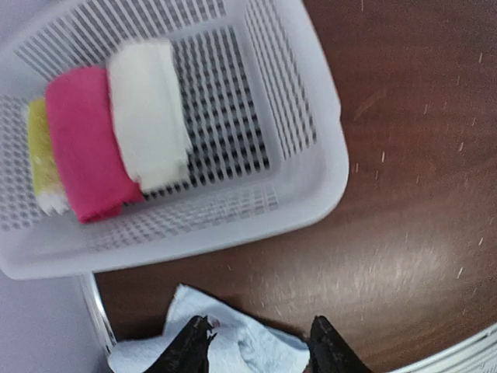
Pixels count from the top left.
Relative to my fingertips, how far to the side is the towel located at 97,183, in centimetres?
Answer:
13.9 centimetres left
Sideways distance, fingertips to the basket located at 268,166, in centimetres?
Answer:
1.0 centimetres right
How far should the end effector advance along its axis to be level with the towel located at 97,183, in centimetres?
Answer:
12.0 centimetres
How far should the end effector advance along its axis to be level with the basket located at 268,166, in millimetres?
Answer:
185 millimetres
